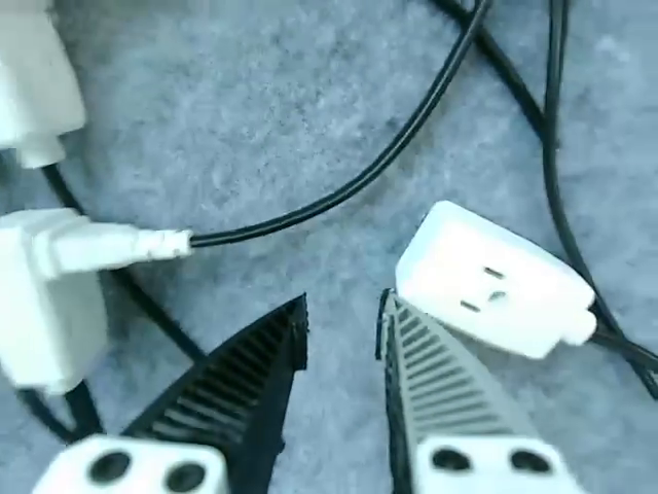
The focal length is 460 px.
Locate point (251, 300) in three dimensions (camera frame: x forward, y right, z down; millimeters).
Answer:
(163, -27, 19)

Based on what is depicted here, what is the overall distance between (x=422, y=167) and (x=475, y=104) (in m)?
0.02

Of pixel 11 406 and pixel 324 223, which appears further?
pixel 11 406

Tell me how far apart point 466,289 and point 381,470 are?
0.09 m

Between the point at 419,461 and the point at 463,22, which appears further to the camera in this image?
the point at 463,22

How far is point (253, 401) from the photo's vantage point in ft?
0.30

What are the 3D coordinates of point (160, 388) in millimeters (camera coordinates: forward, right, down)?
(183, -66, 55)

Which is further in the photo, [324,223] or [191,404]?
[324,223]

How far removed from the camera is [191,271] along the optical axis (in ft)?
0.53

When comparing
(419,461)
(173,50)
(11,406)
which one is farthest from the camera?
(11,406)

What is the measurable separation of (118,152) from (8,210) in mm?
49

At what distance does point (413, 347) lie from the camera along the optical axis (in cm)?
10.5

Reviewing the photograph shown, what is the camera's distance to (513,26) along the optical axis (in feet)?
0.40

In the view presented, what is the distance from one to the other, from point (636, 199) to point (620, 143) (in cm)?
1.8

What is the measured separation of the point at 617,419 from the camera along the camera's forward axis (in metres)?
0.16

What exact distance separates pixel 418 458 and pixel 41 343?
11.7 centimetres

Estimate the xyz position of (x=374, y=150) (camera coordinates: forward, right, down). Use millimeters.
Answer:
(139, 14, -29)

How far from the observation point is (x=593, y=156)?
0.436 feet

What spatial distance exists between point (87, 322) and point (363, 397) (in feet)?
0.32

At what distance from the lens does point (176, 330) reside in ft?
0.56

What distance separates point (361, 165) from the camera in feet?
0.46

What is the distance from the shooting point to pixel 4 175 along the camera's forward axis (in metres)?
0.16

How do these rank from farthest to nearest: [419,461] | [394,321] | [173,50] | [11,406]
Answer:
[11,406] → [173,50] → [394,321] → [419,461]
